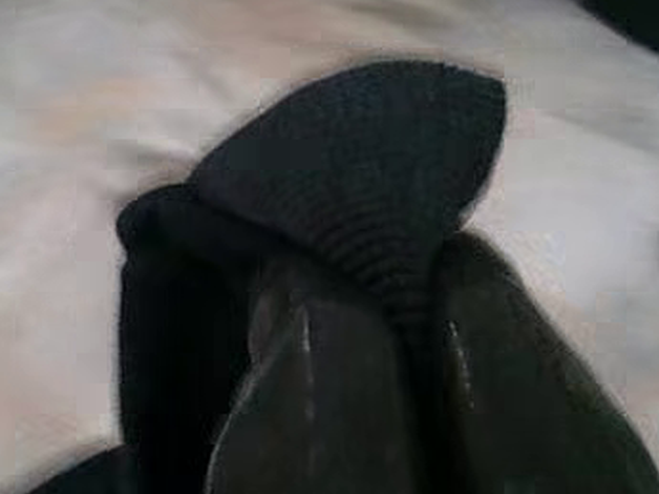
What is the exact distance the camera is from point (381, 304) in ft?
0.23

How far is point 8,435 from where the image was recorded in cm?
85.5

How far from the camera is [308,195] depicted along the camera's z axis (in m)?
0.09

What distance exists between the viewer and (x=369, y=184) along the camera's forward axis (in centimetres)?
8.3

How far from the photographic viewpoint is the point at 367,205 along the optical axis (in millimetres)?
81

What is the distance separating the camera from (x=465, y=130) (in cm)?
9.1

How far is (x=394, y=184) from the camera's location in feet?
0.27
